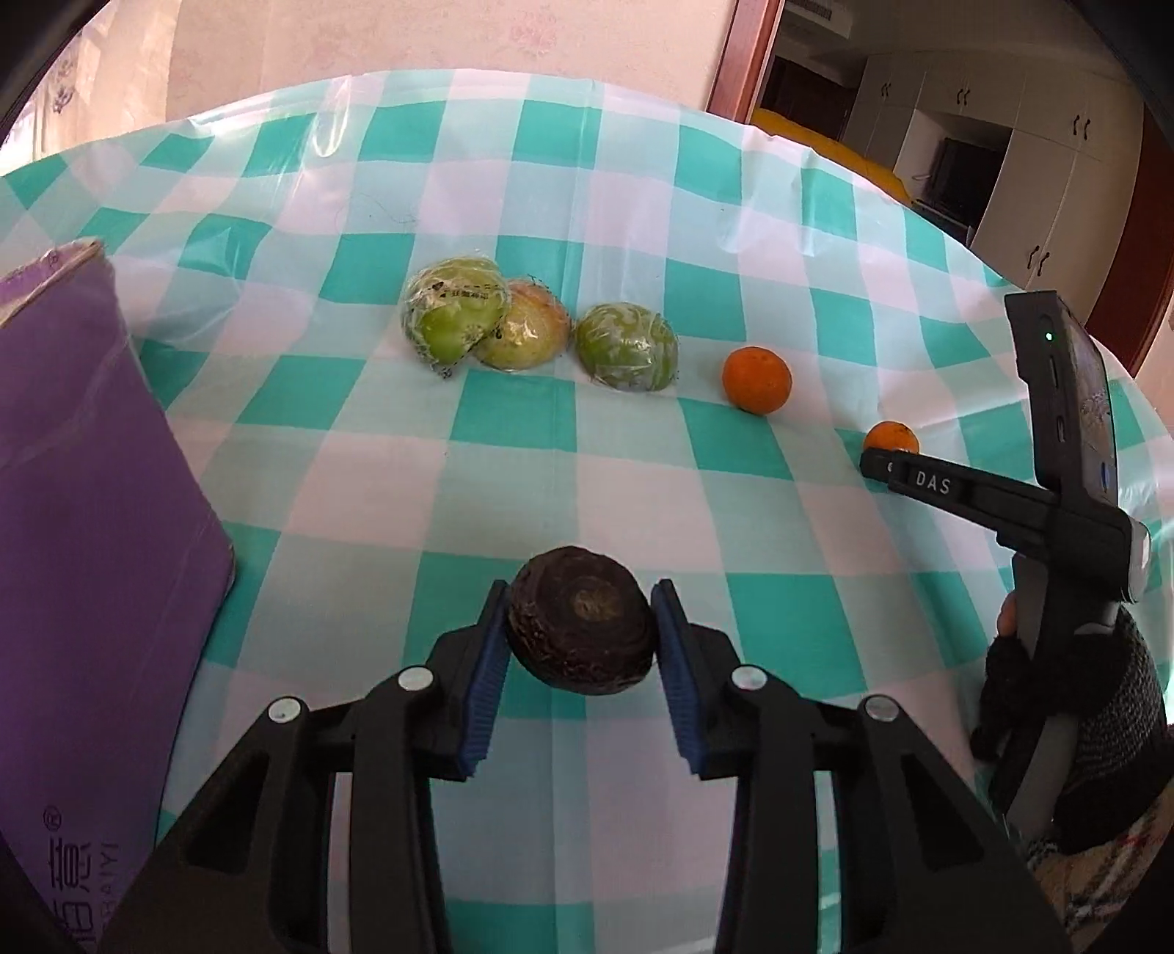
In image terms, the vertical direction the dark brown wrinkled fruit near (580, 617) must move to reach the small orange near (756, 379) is up.
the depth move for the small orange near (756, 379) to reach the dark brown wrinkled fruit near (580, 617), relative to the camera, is closer
